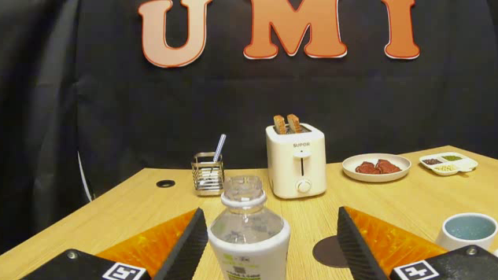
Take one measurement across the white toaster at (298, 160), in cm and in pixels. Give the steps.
True size ≈ 11.9 cm
Edge pixels: (267, 163), (325, 158)
Size in the image = √((325 − 267)² + (163 − 158)²) = 58 px
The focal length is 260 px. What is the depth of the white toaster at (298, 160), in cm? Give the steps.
Depth = focal length × true size ÷ size in the image = 260 × 11.9 ÷ 58 = 53.3 cm
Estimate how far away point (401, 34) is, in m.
0.803
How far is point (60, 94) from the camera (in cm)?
67.8
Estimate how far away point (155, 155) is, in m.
0.811
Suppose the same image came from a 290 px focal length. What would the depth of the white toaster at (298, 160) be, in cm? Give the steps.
Depth = focal length × true size ÷ size in the image = 290 × 11.9 ÷ 58 = 59.5 cm
